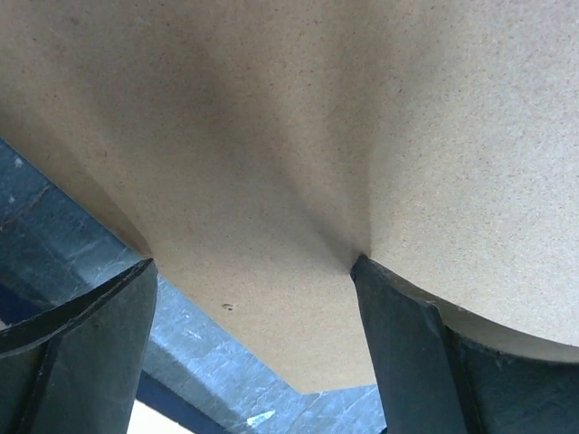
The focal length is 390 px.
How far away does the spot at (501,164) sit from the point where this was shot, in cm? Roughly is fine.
14 cm
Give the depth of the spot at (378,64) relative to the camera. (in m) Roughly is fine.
0.11 m
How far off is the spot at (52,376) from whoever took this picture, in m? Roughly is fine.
0.07 m
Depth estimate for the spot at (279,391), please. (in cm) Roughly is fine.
24 cm
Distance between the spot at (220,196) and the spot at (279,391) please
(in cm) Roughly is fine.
16 cm
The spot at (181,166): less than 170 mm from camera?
yes
